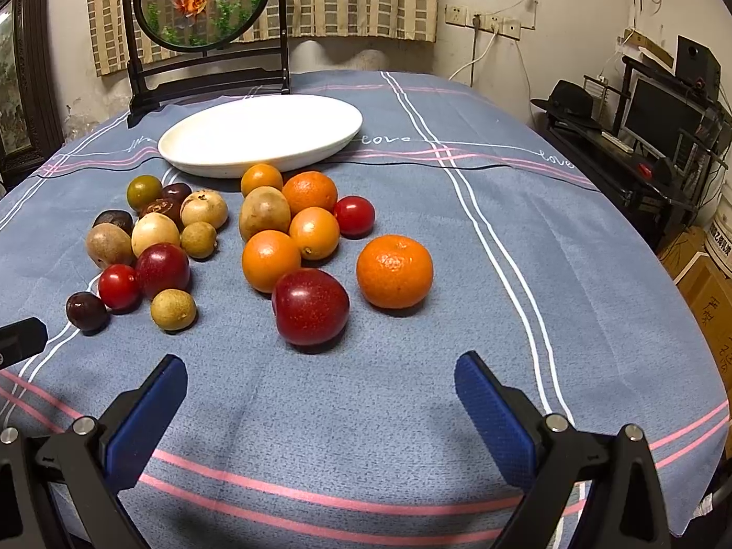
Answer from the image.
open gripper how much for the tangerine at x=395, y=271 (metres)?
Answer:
0.044 metres.
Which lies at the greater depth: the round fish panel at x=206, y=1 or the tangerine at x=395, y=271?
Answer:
The round fish panel.
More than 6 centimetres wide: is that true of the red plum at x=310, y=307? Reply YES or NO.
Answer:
NO.
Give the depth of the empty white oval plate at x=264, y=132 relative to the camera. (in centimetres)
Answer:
40.5 centimetres.
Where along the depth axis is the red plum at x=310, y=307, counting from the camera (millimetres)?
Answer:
154 millimetres.
